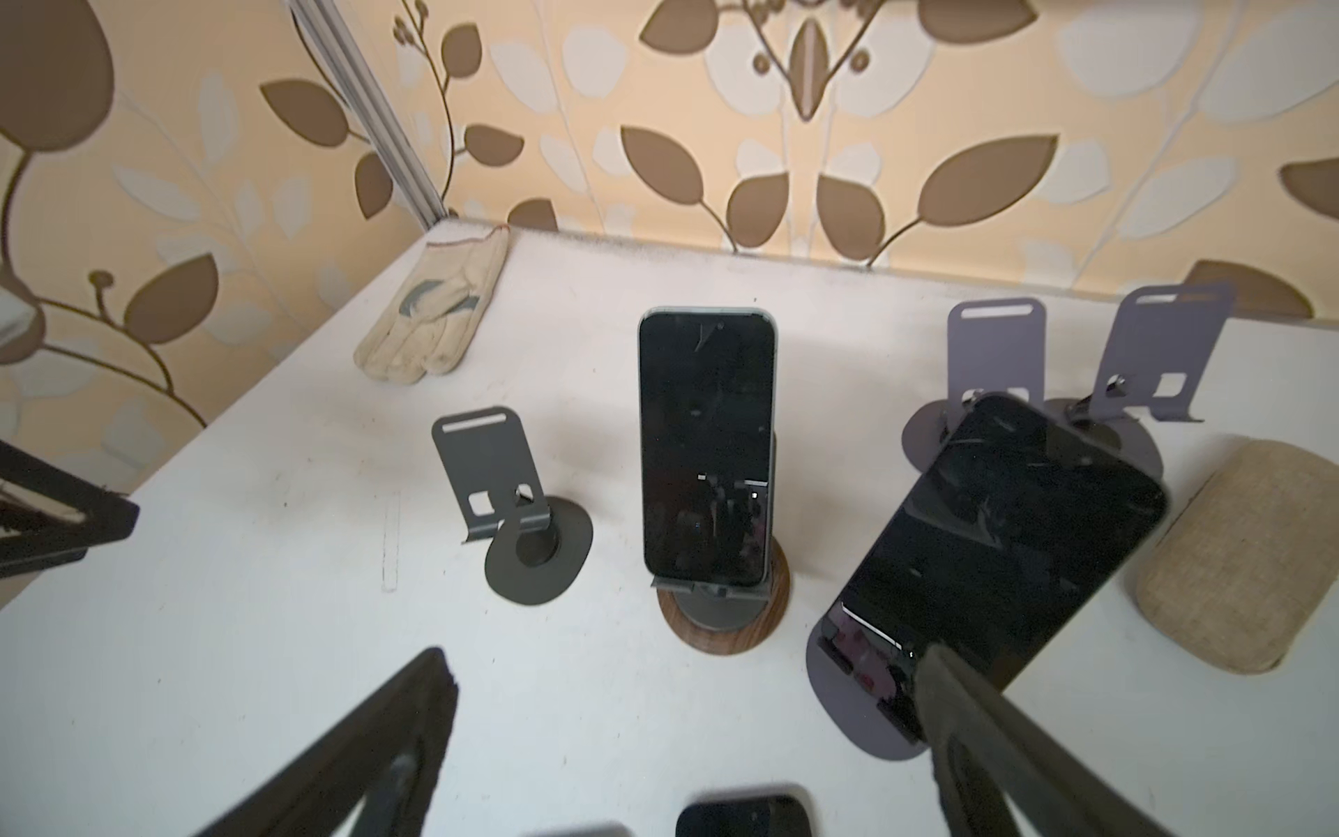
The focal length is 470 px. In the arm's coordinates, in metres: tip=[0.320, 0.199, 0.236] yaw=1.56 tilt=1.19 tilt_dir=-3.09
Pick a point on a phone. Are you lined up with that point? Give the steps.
Phone: pixel (704, 350)
Going straight down, the gripper lands at: (744, 790)
Offset right in the image ≈ 0.001 m
Offset up in the image ≈ 0.150 m
Image right, in the arm's axes = (cos(yaw), sin(yaw)) = (cos(1.56), sin(1.56)) = (0.011, 1.000)
Image up, in the arm's axes = (-sin(yaw), cos(yaw)) = (-1.000, 0.011)
Move = offset right × image right + offset up × image up = 0.001 × (0.011, 1.000) + 0.150 × (-1.000, 0.011) = (-0.150, 0.003) m
New position = tip + move = (0.320, 0.199) + (-0.150, 0.003) = (0.170, 0.202) m
Length of the move = √((-0.150)² + 0.003²) = 0.150 m
Lined up (within 0.02 m)? 0.150 ≥ 0.02, so no
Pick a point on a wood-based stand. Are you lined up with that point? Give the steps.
Wood-based stand: pixel (722, 643)
Going straight down, the gripper lands at: (744, 790)
Offset right in the image ≈ -0.008 m
Offset up in the image ≈ 0.071 m
Image right, in the arm's axes = (cos(yaw), sin(yaw)) = (cos(1.56), sin(1.56)) = (0.011, 1.000)
Image up, in the arm's axes = (-sin(yaw), cos(yaw)) = (-1.000, 0.011)
Move = offset right × image right + offset up × image up = -0.008 × (0.011, 1.000) + 0.071 × (-1.000, 0.011) = (-0.071, -0.007) m
New position = tip + move = (0.320, 0.199) + (-0.071, -0.007) = (0.249, 0.192) m
Length of the move = √((-0.071)² + (-0.007)²) = 0.071 m
Lined up (within 0.02 m)? 0.071 ≥ 0.02, so no
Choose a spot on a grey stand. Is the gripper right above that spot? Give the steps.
Grey stand: pixel (504, 478)
Going straight down, the gripper lands at: (744, 790)
Offset right in the image ≈ -0.145 m
Offset up in the image ≈ 0.150 m
Image right, in the arm's axes = (cos(yaw), sin(yaw)) = (cos(1.56), sin(1.56)) = (0.011, 1.000)
Image up, in the arm's axes = (-sin(yaw), cos(yaw)) = (-1.000, 0.011)
Move = offset right × image right + offset up × image up = -0.145 × (0.011, 1.000) + 0.150 × (-1.000, 0.011) = (-0.152, -0.143) m
New position = tip + move = (0.320, 0.199) + (-0.152, -0.143) = (0.168, 0.056) m
Length of the move = √((-0.152)² + (-0.143)²) = 0.209 m
Lined up (within 0.02 m)? 0.209 ≥ 0.02, so no
